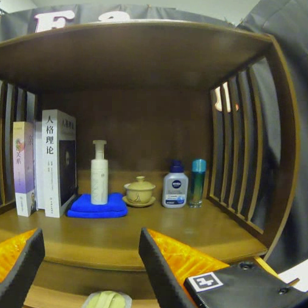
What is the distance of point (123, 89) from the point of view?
1.846 feet

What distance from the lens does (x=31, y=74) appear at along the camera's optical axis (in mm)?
355

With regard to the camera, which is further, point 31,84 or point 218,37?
point 31,84

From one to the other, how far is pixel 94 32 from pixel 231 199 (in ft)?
1.54

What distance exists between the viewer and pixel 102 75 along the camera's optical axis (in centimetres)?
42.8

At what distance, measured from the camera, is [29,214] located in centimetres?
35.8

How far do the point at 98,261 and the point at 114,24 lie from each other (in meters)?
0.39

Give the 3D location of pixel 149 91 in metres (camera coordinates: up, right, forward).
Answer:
(0.216, -0.006, 0.582)

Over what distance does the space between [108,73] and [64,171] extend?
0.28m

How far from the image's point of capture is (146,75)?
0.46 meters

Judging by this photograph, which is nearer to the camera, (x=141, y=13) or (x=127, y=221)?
(x=127, y=221)

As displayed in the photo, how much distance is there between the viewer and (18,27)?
0.88 m

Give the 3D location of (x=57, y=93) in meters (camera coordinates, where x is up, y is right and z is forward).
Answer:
(0.222, -0.290, 0.546)

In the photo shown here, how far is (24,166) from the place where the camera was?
34.3cm

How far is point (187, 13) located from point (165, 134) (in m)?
1.61

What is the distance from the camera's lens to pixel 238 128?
435 mm

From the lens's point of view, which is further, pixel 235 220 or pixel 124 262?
pixel 235 220
